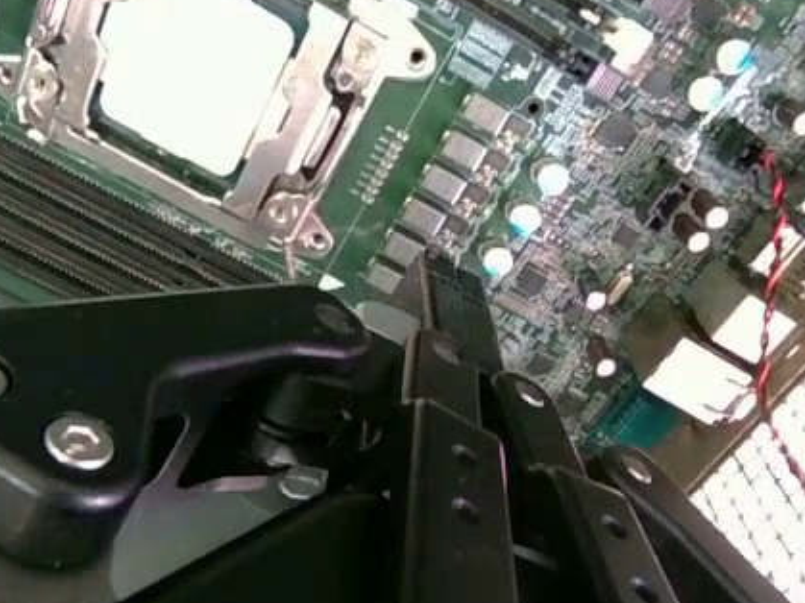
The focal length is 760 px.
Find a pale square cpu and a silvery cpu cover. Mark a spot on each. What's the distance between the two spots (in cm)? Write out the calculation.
Pale square cpu: at (195, 58), depth ~ 18.6 cm
Silvery cpu cover: at (337, 81), depth ~ 19.1 cm
Offset across the image ~ 3.5 cm
Depth offset = 19.1 - 18.6 = 0.5 cm
Distance = sqrt(offset across the image**2 + depth offset**2) = sqrt(3.5**2 + 0.5**2) = 3.5 cm
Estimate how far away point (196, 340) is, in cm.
9.5
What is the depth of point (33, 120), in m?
0.203
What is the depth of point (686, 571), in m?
0.104
